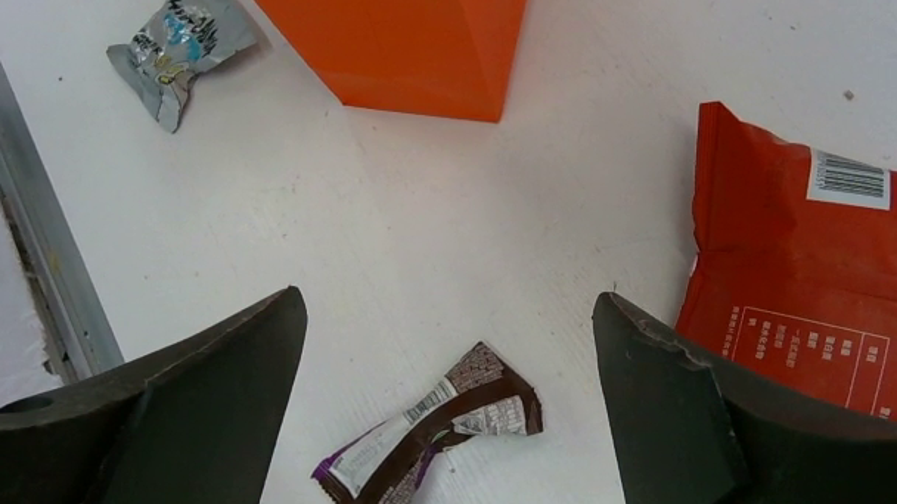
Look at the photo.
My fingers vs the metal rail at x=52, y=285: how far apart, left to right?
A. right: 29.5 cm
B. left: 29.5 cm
B.
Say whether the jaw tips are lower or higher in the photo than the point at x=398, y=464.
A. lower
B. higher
B.
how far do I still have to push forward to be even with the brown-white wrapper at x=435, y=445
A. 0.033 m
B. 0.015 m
A.
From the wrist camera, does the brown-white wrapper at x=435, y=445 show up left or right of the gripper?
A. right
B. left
B.
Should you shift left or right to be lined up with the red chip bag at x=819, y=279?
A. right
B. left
A.
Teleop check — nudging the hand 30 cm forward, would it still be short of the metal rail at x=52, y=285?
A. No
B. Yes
A.
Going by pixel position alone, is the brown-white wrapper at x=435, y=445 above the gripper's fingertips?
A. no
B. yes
A.
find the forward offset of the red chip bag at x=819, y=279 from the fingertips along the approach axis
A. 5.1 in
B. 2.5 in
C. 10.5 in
B.
